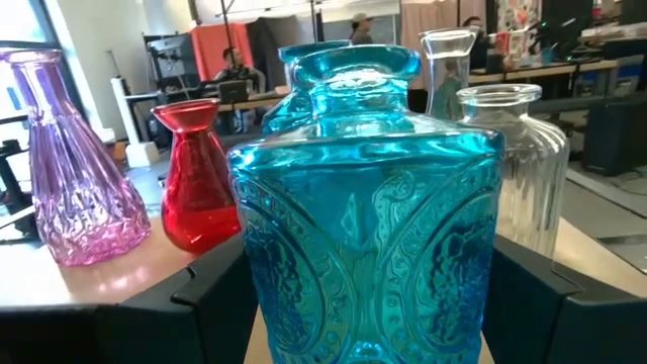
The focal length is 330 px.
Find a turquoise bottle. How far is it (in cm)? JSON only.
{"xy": [367, 187], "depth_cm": 5.9}
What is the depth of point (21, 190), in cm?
253.1
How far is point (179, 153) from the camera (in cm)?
21.8
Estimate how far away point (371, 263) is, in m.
0.063
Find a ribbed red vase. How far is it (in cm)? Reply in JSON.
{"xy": [198, 207], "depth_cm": 21.6}
